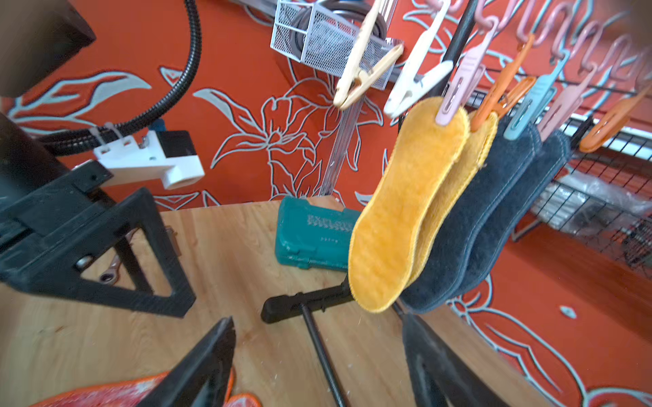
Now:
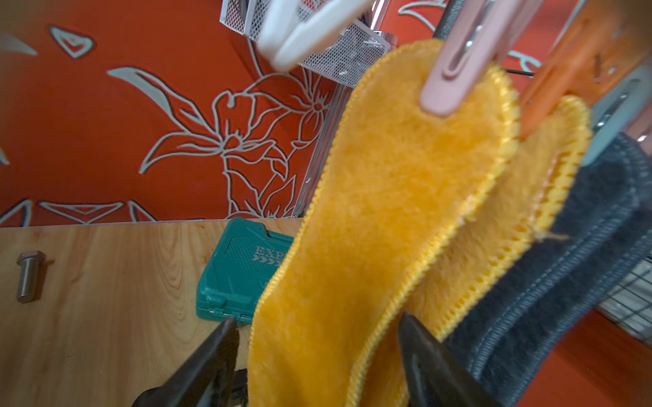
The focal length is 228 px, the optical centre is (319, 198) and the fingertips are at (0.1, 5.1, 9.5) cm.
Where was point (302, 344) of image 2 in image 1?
[385, 233]
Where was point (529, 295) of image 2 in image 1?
[492, 206]
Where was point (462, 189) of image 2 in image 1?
[452, 151]
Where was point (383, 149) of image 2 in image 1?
[421, 140]
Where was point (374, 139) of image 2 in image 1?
[417, 136]
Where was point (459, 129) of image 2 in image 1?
[449, 130]
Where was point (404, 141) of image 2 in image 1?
[430, 136]
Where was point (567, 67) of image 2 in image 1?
[491, 101]
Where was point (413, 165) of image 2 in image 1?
[434, 144]
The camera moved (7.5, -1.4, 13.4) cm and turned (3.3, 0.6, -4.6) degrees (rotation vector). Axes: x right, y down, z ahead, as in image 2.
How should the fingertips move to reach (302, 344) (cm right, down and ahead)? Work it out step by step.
In image 1: (385, 233)
Lens distortion: small
Corrected for the turn = (385, 233) rotated by (-3.3, -0.6, 4.6) degrees = (380, 252)
Disparity in y = 252 - 344 = -92 px
Pixels from centre = 252 - 198 = 54 px
Depth = (focal length * move down - pixels from centre * move ahead) / disparity = (228 * (-1.4) - 54 * 13.4) / (-92) = (-319.2 - 723.6) / (-92) = -1042.8 / (-92) = 11.3 cm
Right of the camera ≈ -0.8 cm
Down from the camera ≈ 6.7 cm
From the fingertips = (right, down, depth) - fingertips = (-0.8, 6.7, 11.3) - (0.1, 5.1, 9.5) = (-0.9, 1.6, 1.8) cm
Between the fingers? no
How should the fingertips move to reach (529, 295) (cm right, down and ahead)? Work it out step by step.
In image 1: (492, 206)
Lens distortion: small
Corrected for the turn = (492, 206) rotated by (-3.3, -0.6, 4.6) degrees = (487, 233)
Disparity in y = 233 - 295 = -62 px
Pixels from centre = 233 - 198 = 35 px
Depth = (focal length * move down - pixels from centre * move ahead) / disparity = (228 * (-1.4) - 35 * 13.4) / (-62) = (-319.2 - 469) / (-62) = -788.2 / (-62) = 12.7 cm
Right of the camera ≈ 11.8 cm
Down from the camera ≈ 5.1 cm
From the fingertips = (right, down, depth) - fingertips = (11.8, 5.1, 12.7) - (0.1, 5.1, 9.5) = (11.7, 0.0, 3.2) cm
Between the fingers? no
